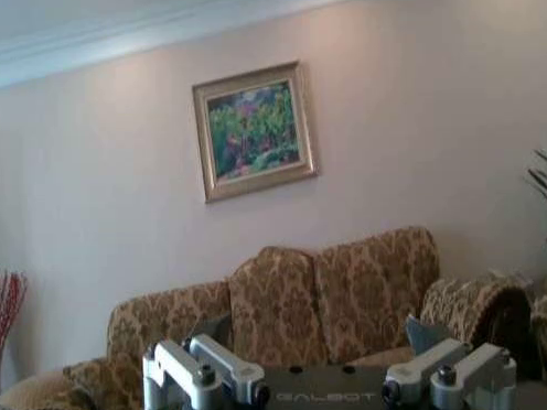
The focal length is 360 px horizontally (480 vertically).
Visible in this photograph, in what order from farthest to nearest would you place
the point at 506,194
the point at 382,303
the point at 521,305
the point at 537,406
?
the point at 506,194 > the point at 382,303 > the point at 521,305 > the point at 537,406

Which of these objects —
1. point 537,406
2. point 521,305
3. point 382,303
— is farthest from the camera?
point 382,303

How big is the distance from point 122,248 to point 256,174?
3.327 feet

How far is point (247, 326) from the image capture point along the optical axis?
7.036 feet

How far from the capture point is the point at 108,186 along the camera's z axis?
2.644m

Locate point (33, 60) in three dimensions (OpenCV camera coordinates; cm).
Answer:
(-178.8, -81.3, 278.4)

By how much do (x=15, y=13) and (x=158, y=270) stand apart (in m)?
1.637

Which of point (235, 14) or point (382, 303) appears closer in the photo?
point (382, 303)

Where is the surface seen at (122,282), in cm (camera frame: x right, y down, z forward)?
(-104.2, 40.5, 255.4)

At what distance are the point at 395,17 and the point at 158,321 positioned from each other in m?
2.306

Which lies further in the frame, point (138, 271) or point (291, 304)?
point (138, 271)

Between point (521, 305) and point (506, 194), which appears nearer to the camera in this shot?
point (521, 305)

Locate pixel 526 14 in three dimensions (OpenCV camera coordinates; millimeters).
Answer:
(1909, -1076, 2577)

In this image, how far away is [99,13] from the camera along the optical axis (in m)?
2.693

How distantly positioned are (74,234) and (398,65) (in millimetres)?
2515

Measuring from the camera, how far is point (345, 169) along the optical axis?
2.566 metres

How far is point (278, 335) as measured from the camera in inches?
82.75

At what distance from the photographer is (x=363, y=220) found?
8.252 feet

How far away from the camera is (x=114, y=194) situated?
8.643ft

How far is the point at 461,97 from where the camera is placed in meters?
2.557

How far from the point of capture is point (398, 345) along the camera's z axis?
78.59 inches

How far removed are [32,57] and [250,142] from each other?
171.3cm

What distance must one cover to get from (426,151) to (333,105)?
71.7cm
